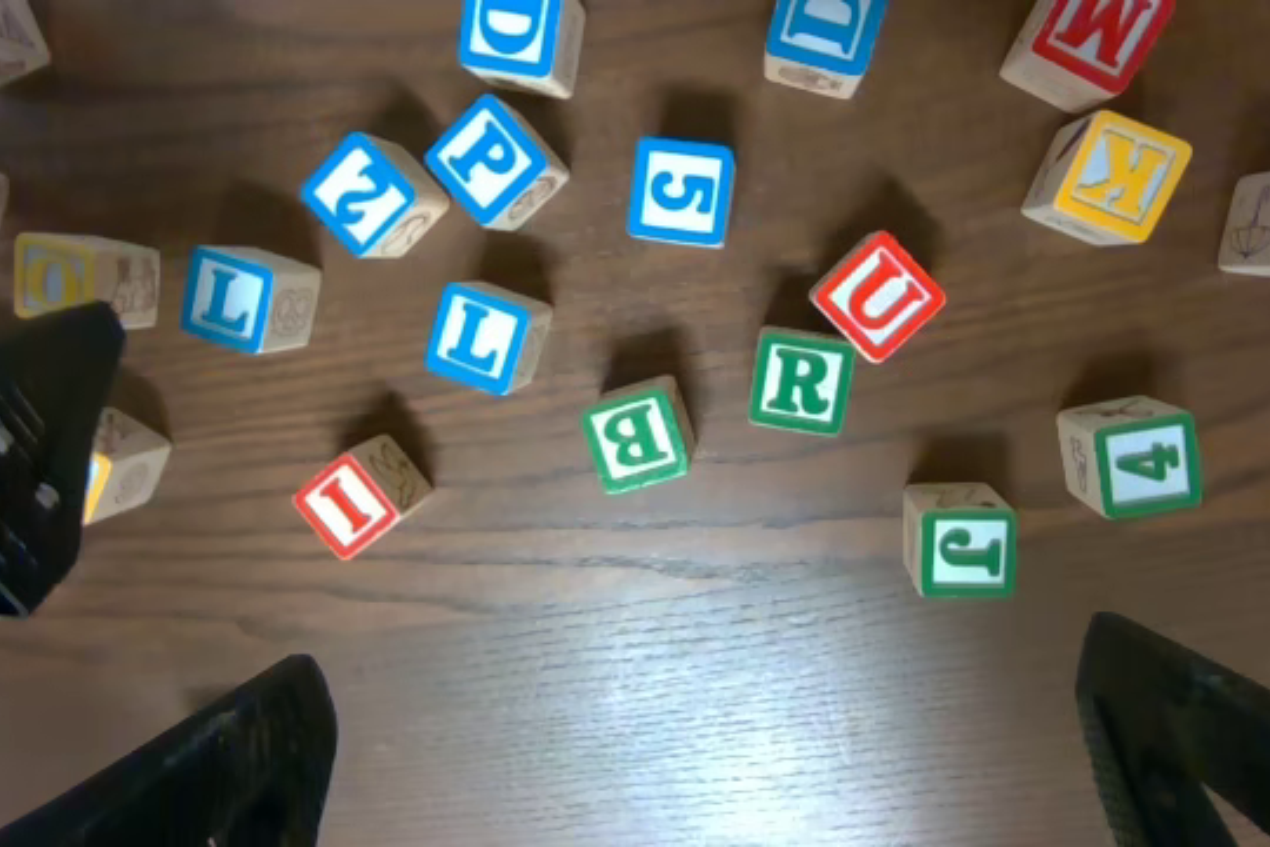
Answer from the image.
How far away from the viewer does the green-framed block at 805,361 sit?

~24.1 centimeters

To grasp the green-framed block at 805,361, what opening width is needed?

~3.0 centimeters

